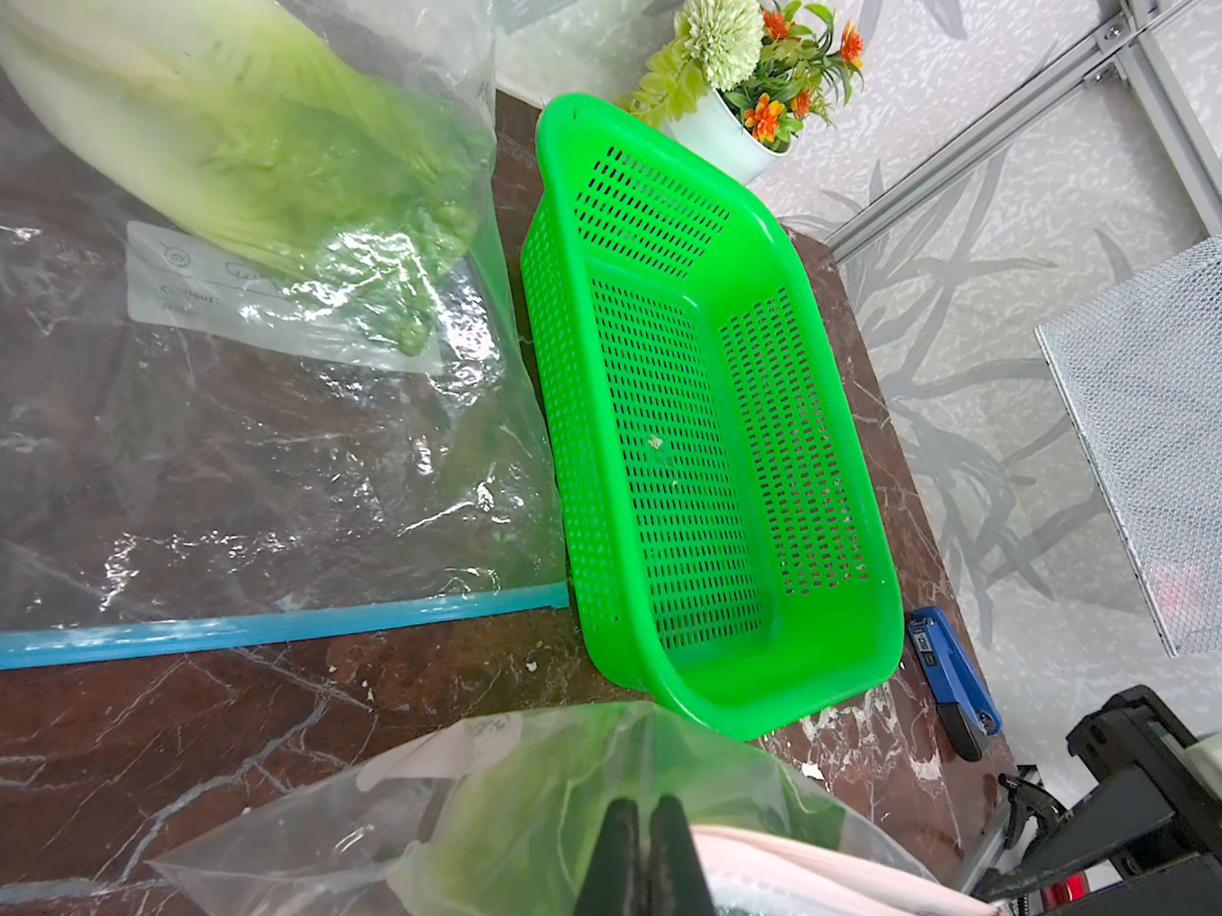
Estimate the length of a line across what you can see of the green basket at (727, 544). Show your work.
True size ≈ 37.5 cm
Edges: (644, 126), (765, 732)
Size in the image = √((765 − 644)² + (732 − 126)²) = 618 px
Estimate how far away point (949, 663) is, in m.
0.615
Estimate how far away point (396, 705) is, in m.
0.272
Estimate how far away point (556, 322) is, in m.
0.344
